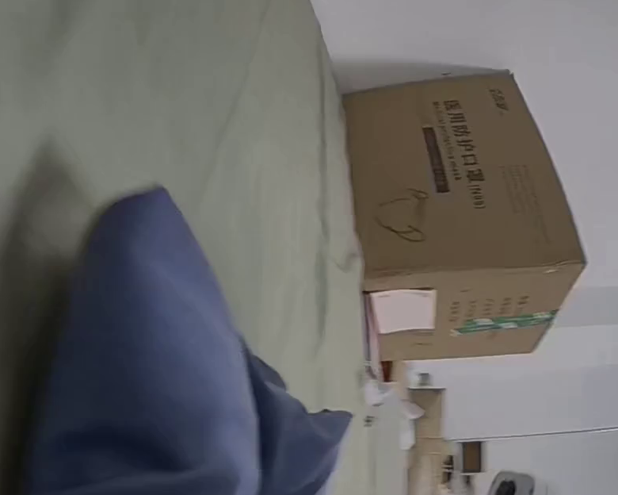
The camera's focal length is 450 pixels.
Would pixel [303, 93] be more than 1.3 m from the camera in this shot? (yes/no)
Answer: no
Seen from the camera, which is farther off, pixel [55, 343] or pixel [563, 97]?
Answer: pixel [563, 97]
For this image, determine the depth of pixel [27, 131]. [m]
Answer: approx. 0.111 m
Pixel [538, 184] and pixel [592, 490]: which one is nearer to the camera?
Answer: pixel [538, 184]
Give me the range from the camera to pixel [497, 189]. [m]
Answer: approx. 0.988 m
